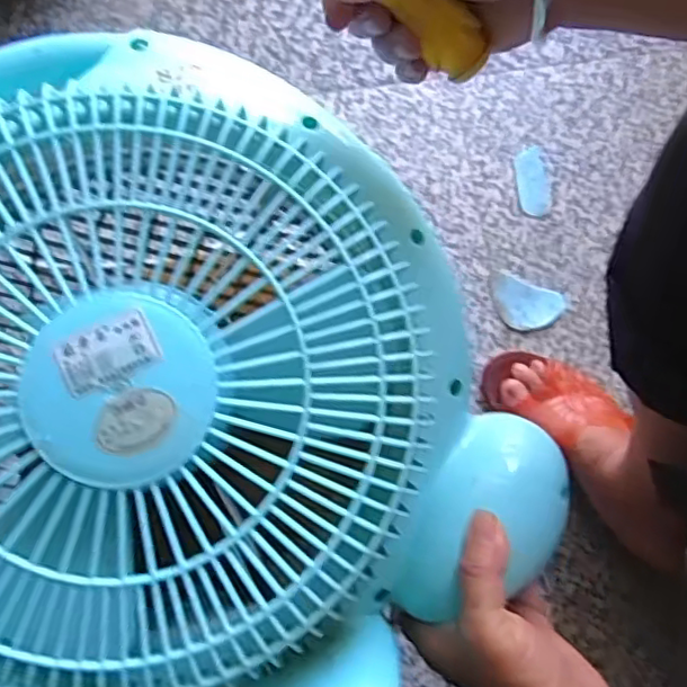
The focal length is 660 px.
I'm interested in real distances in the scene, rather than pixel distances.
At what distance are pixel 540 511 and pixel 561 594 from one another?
1.146ft

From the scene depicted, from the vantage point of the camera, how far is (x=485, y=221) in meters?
0.693

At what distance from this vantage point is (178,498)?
0.881 ft

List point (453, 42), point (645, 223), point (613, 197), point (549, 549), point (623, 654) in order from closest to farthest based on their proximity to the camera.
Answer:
point (453, 42) → point (549, 549) → point (645, 223) → point (623, 654) → point (613, 197)

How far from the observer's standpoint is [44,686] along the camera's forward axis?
0.262m

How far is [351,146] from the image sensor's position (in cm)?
35.6

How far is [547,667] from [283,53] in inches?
25.16

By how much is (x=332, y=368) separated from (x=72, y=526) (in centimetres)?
12.2

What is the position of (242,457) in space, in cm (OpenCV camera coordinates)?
(-4.1, 4.7, 27.1)

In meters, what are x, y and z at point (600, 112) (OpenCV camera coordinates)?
(0.283, -0.255, 0.717)

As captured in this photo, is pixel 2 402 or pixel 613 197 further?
pixel 613 197

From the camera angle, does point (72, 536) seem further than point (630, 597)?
No

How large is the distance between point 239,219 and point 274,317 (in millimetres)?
45

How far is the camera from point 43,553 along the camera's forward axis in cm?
25.9

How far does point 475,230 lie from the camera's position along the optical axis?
69.0cm

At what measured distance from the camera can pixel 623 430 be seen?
0.616 m

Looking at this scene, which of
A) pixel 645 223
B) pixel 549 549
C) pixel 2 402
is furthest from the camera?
pixel 645 223

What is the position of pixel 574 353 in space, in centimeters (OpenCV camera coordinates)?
(23.6, 0.9, 67.5)

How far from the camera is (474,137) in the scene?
27.87 inches

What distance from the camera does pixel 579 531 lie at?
2.124 feet

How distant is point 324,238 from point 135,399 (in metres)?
0.101

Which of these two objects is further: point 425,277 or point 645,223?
point 645,223

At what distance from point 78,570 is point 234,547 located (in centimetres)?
6.1
